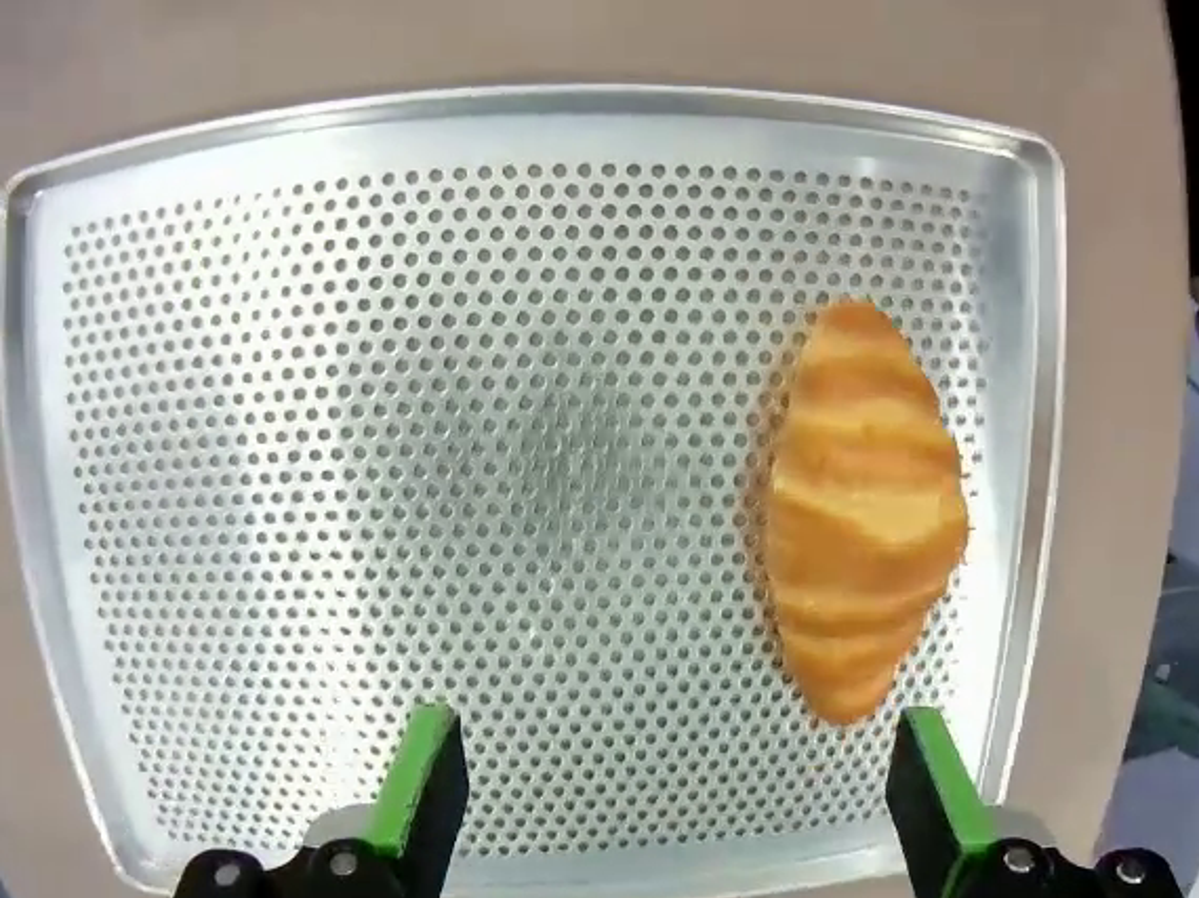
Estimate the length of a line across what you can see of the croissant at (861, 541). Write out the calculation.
Physical size ≈ 14.2 cm
Endpoints: (861, 301), (861, 720)
Apparent size = 720 - 301 = 419 px
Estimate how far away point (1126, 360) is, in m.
0.279
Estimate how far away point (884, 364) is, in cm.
22.8
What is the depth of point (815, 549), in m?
0.232
